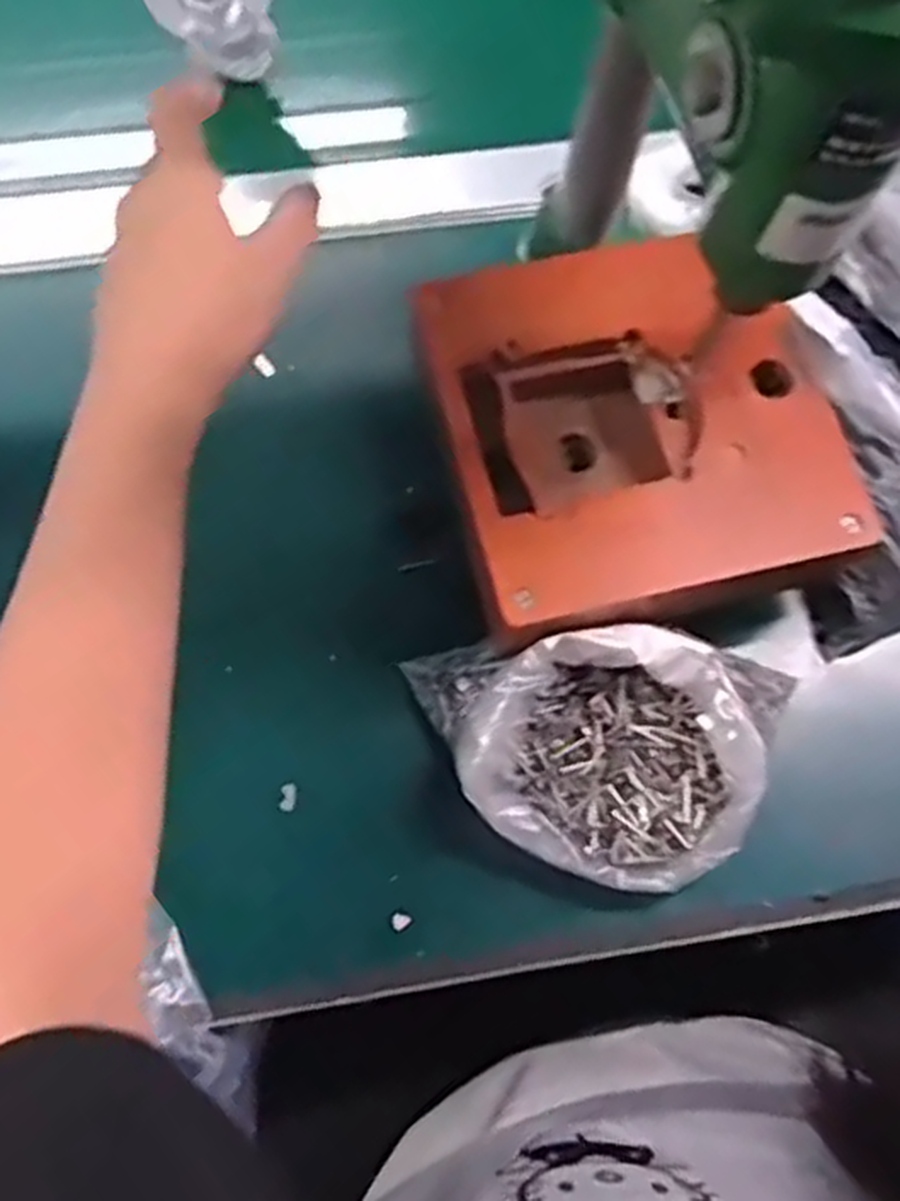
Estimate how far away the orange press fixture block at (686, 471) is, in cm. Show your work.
Opposite edges: (460, 504), (835, 408)
Actual size ≈ 16.1 cm
Size in pixels = √((835 − 460)² + (504 − 408)²) = 387 px
Focal length ≈ 1070 px
Distance = focal length × actual size / size in pixels = 1070 × 16.1 / 387 = 44.5 cm
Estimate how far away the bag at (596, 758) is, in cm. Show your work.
Opposite edges: (407, 684), (795, 684)
Actual size ≈ 15.4 cm
Size in pixels = 795 − 407 = 388 px
Distance = focal length × actual size / size in pixels = 1070 × 15.4 / 388 = 42.5 cm
